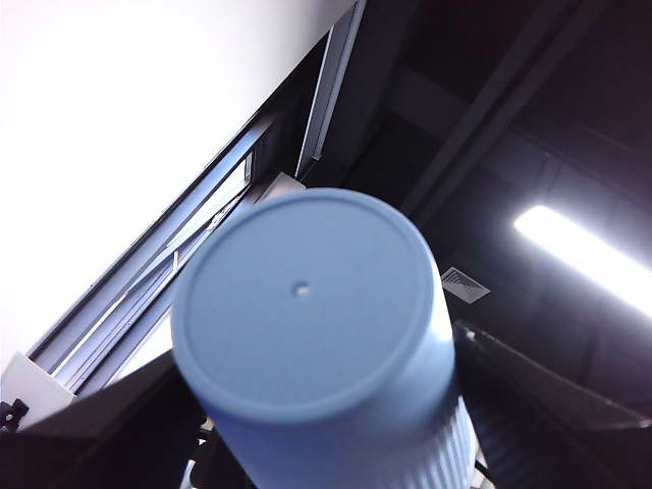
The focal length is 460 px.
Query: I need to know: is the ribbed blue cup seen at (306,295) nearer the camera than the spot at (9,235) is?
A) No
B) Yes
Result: B
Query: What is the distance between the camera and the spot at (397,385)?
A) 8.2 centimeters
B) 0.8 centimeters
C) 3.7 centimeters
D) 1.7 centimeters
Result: A
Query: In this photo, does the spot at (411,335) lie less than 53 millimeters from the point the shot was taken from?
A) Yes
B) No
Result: B
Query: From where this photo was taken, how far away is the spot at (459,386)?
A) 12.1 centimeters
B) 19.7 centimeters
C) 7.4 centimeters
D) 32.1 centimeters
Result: A
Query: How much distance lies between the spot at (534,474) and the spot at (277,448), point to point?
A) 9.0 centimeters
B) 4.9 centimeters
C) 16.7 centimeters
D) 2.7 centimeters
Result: B
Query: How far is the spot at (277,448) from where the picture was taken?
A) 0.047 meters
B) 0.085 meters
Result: B
